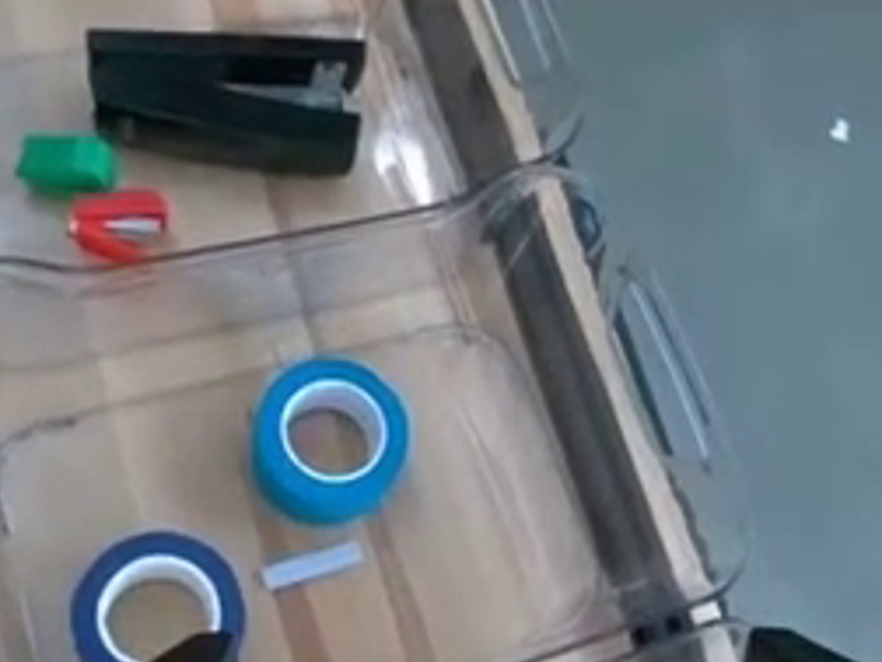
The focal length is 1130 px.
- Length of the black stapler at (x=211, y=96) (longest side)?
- Approx. 10.7 cm.
